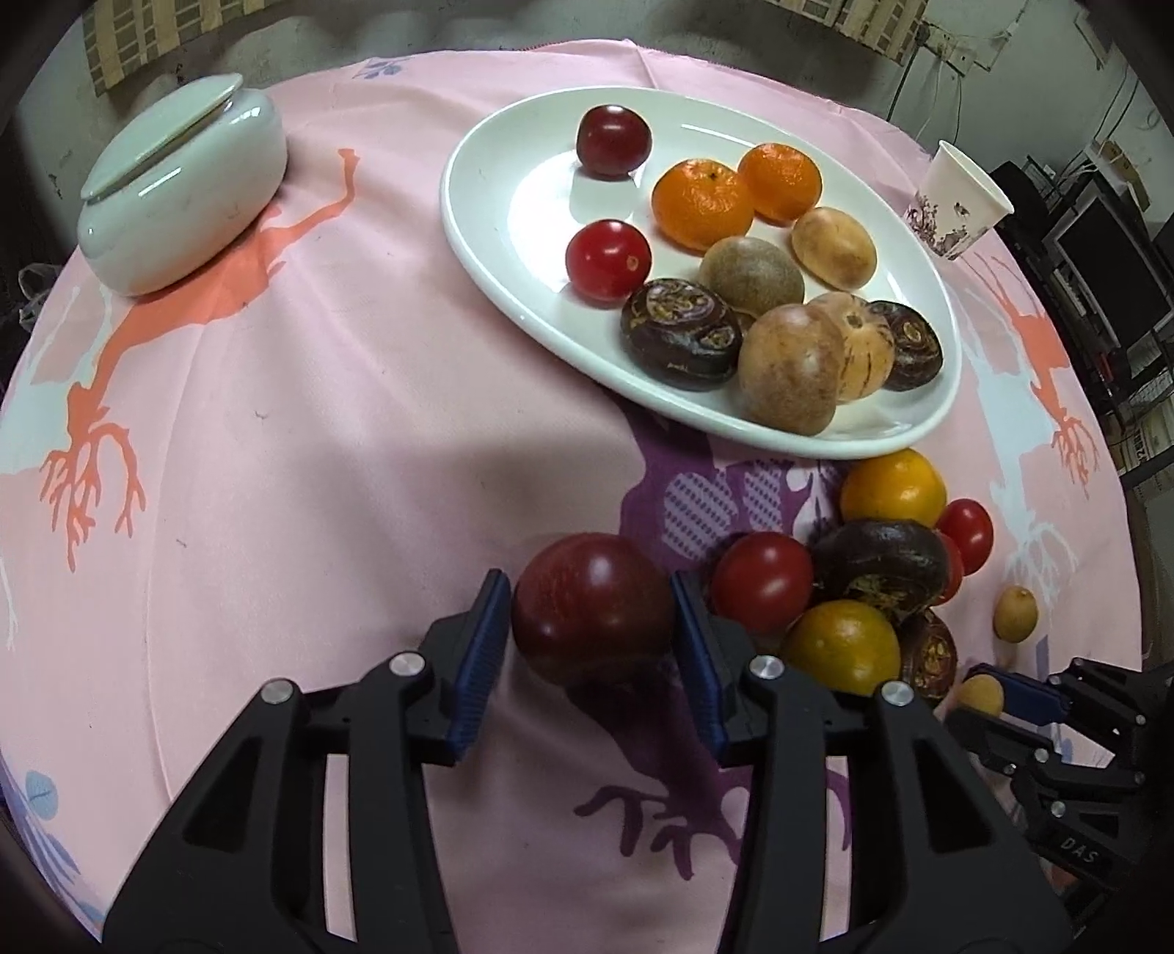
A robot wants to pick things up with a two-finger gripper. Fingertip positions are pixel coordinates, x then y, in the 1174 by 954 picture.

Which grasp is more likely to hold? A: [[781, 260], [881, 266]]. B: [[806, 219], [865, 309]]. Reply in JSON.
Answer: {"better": "A", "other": "blocked"}

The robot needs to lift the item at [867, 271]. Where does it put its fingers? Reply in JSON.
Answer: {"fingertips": [[770, 225], [880, 273]]}

